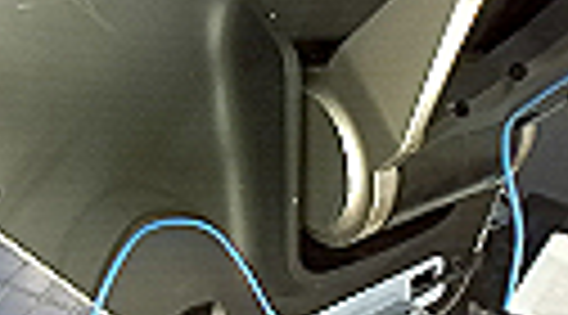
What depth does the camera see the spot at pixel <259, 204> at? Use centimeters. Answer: 29.5 centimeters.
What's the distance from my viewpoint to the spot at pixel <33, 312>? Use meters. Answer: 0.555 meters.
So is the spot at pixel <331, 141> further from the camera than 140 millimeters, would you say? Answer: Yes.
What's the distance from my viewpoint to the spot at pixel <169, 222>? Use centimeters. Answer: 26.0 centimeters.
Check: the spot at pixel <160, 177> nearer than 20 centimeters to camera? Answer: No.
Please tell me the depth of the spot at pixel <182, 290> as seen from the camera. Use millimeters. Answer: 284 millimeters.
